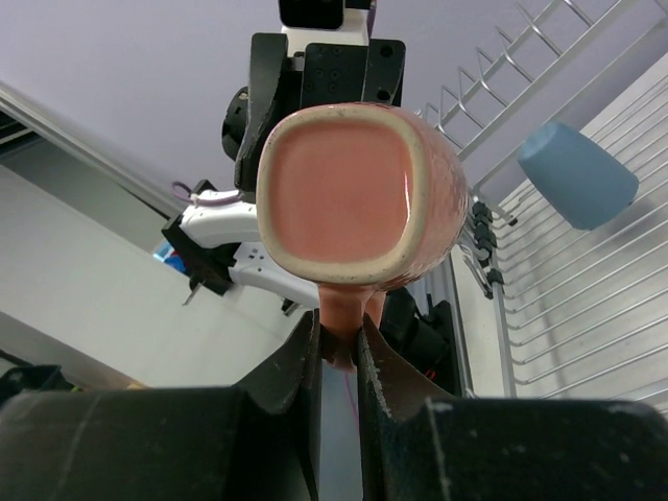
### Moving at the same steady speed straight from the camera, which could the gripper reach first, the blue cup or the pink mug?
the pink mug

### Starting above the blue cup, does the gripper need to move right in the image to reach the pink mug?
no

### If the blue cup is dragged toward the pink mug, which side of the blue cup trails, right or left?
right

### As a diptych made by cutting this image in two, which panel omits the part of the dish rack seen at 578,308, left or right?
left

